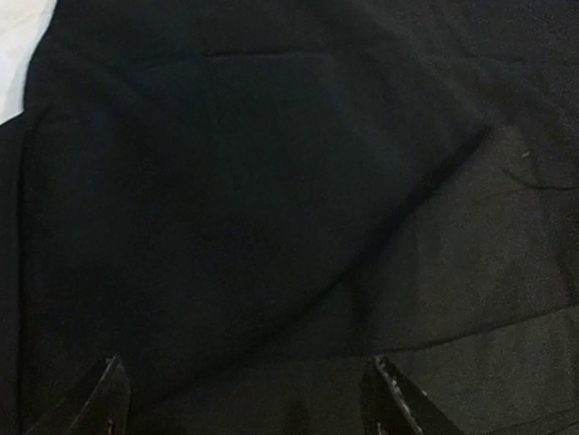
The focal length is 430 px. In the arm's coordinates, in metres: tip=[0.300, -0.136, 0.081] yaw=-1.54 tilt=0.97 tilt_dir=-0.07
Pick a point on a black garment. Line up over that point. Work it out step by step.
Black garment: pixel (298, 155)
Going straight down, the gripper lands at: (219, 384)
Error right in the image ≈ 0.036 m
Error up in the image ≈ 0.108 m
Image right, in the arm's axes = (cos(yaw), sin(yaw)) = (cos(-1.54), sin(-1.54)) = (0.031, -1.000)
Image up, in the arm's axes = (-sin(yaw), cos(yaw)) = (1.000, 0.031)
Move = error right × image right + error up × image up = 0.036 × (0.031, -1.000) + 0.108 × (1.000, 0.031) = (0.109, -0.033) m
Target = tip + move = (0.300, -0.136) + (0.109, -0.033) = (0.409, -0.169) m
Length of the move = √(0.109² + (-0.033)²) = 0.114 m
Lined up to begin with (within 0.02 m)? 0.114 ≥ 0.02, so no
